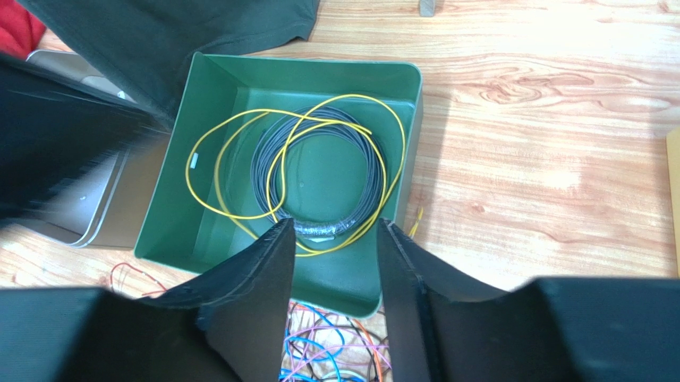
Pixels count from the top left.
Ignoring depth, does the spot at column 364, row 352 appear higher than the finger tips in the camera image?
no
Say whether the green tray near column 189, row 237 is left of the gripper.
yes
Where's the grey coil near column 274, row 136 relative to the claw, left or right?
left
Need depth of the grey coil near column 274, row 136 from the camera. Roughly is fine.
325 millimetres
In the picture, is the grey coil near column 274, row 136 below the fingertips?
no
